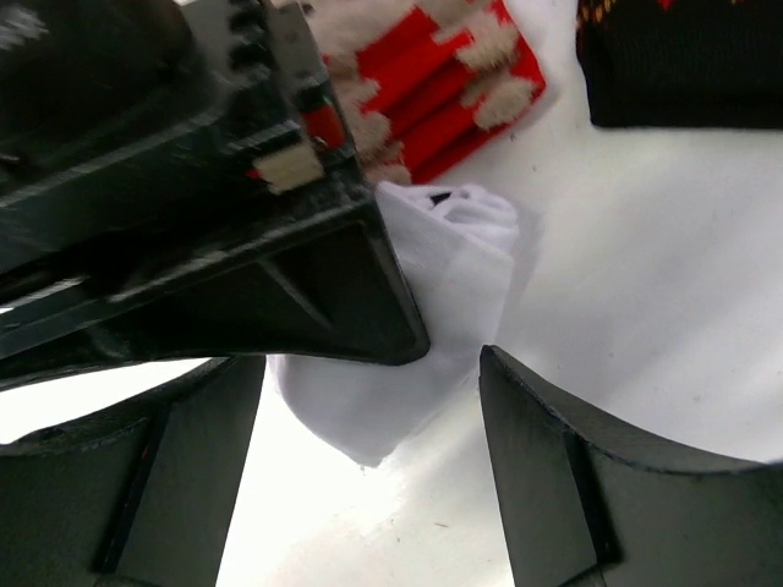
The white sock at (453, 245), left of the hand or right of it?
right
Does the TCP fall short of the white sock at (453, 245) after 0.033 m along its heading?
nope
